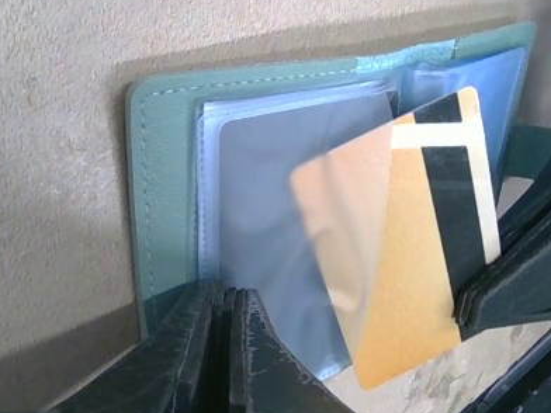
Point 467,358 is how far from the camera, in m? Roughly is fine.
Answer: 0.29 metres
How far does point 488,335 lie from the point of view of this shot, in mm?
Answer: 296 millimetres
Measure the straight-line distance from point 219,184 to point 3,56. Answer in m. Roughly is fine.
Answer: 0.06 metres
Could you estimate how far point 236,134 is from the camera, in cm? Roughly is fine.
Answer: 14 centimetres
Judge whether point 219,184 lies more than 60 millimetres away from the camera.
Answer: yes
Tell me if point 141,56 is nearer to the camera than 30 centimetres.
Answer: yes
